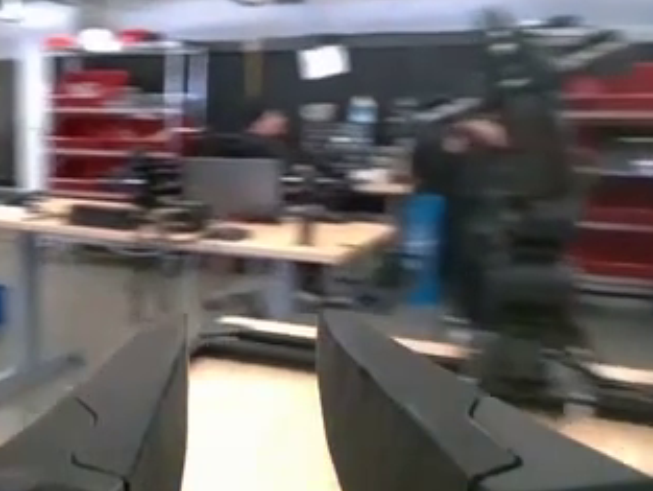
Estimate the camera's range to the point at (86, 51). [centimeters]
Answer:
Around 516.6 centimeters
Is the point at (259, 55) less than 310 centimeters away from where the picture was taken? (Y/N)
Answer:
N
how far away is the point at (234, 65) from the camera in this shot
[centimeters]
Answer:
Around 511.6 centimeters
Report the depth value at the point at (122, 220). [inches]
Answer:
Around 89.8 inches
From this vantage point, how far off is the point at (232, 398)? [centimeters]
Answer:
Around 71.7 centimeters
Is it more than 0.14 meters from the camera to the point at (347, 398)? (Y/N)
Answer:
N
